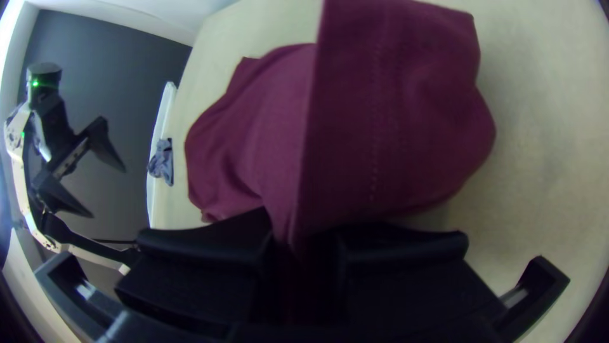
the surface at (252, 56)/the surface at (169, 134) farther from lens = the surface at (169, 134)
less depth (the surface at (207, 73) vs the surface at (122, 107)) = the surface at (207, 73)
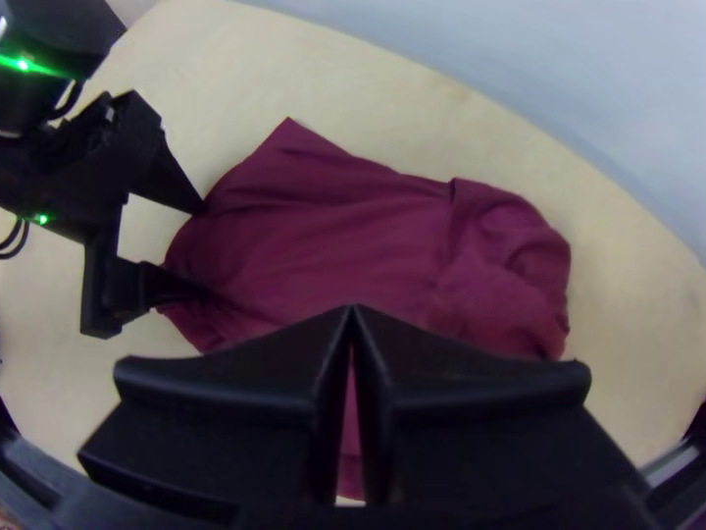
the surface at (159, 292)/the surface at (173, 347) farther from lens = the surface at (173, 347)
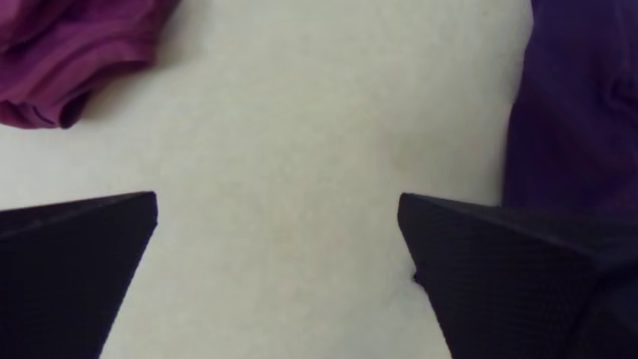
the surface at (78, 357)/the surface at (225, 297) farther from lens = the surface at (225, 297)
